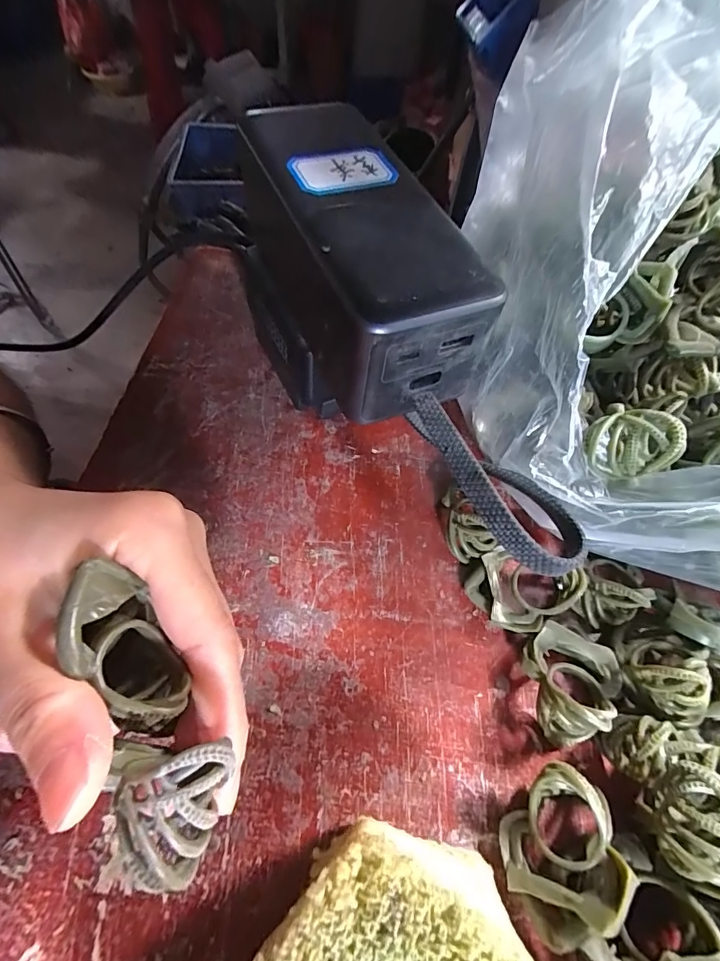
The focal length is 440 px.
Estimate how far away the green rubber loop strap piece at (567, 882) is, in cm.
13.6
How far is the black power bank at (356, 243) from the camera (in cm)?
16.9
